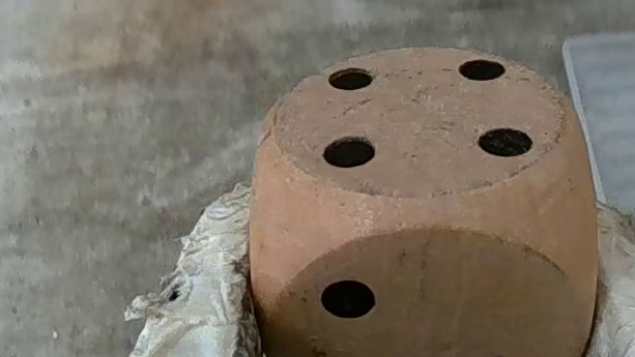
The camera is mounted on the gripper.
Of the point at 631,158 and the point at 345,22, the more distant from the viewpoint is the point at 345,22.
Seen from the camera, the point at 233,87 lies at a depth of 89.4 cm.
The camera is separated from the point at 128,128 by 88.2 cm.
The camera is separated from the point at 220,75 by 90.6 cm.
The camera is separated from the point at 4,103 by 92.5 cm.
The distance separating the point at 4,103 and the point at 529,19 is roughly 69.9 cm.
